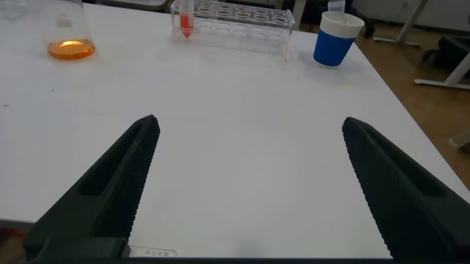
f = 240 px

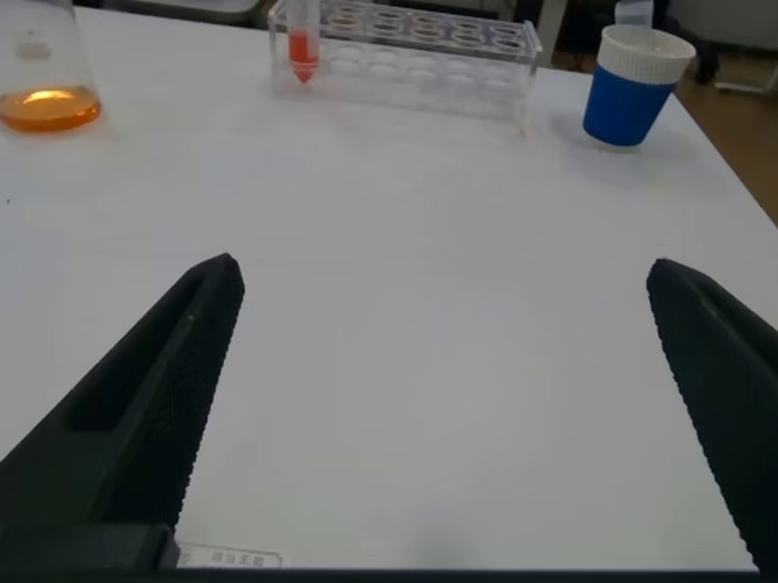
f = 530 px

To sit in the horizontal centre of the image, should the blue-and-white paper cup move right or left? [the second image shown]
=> left
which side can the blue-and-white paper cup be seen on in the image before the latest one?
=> right
